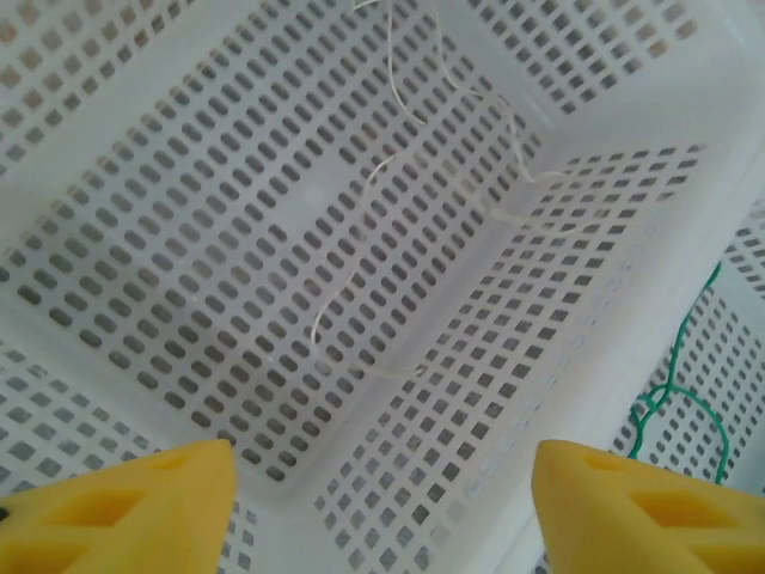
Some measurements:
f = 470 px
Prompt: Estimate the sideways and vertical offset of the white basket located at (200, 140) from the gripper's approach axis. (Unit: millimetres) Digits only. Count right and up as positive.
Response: (-91, 37)

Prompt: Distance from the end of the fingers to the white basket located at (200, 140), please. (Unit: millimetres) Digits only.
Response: 195

